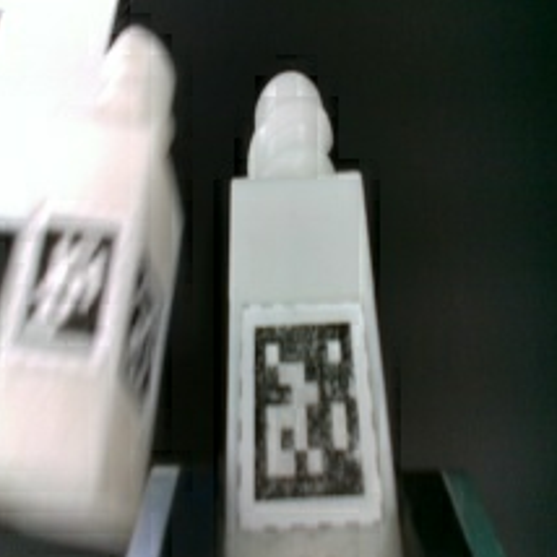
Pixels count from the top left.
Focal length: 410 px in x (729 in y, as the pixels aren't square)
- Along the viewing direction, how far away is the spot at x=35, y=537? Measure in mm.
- 106mm
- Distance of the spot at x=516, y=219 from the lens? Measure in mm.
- 136mm
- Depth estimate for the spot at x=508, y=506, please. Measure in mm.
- 108mm
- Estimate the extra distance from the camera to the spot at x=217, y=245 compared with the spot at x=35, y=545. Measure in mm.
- 26mm
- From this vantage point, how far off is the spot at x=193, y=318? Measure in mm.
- 124mm
